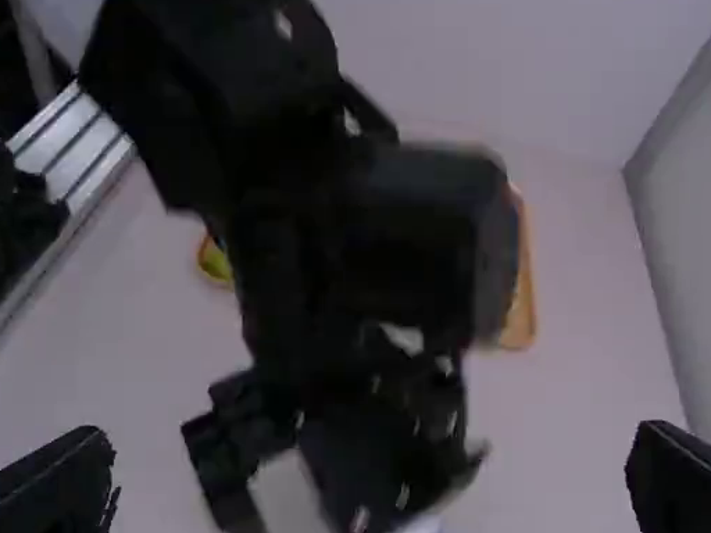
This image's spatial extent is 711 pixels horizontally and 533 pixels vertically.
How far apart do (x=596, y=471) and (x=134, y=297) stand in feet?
1.57

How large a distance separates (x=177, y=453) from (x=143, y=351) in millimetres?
105

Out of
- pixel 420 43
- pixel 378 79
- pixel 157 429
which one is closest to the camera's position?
pixel 157 429

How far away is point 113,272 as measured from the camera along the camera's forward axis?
562 millimetres

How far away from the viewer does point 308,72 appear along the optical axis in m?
0.19

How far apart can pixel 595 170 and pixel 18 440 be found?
2.665 feet

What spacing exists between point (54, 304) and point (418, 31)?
1.868 ft

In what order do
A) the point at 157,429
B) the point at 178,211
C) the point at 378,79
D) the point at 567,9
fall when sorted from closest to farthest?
the point at 178,211 < the point at 157,429 < the point at 567,9 < the point at 378,79

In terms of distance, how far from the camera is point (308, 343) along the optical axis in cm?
23.3

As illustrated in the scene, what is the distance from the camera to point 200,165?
0.600 ft

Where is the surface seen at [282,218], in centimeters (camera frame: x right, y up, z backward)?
(-2.5, 1.7, -19.2)

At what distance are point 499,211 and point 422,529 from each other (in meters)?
0.13

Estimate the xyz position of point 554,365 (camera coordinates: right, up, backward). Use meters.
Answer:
(0.214, -0.106, -0.580)

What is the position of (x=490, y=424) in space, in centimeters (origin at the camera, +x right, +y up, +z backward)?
(13.0, -15.1, -52.3)

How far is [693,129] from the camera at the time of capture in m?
0.71

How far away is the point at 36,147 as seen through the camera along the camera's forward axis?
611 mm

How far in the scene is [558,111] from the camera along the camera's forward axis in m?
0.80

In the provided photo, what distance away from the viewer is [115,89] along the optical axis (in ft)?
0.60

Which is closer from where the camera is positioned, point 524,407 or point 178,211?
point 178,211

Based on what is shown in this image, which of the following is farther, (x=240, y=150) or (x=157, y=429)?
(x=157, y=429)

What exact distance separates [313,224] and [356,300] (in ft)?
0.10

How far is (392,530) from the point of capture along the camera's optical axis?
0.22 m
